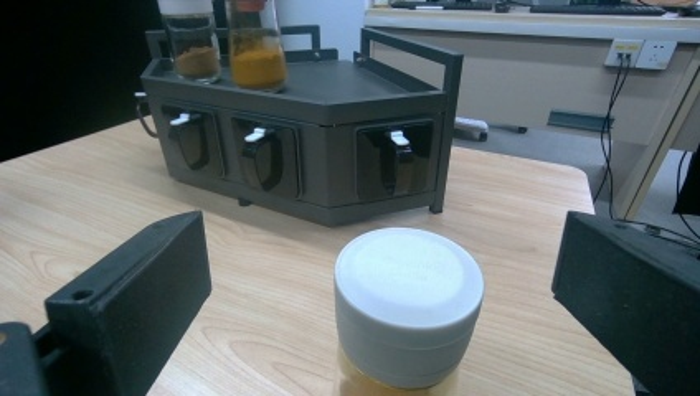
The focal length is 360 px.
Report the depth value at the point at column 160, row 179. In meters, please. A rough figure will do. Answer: 0.51 meters.
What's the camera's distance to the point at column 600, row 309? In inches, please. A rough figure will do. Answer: 3 inches.
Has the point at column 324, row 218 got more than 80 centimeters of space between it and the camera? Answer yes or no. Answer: No.
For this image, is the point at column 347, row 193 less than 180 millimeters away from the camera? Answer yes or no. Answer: No.
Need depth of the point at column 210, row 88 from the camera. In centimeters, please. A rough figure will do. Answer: 39 centimeters.
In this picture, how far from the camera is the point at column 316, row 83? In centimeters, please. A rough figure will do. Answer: 47 centimeters.
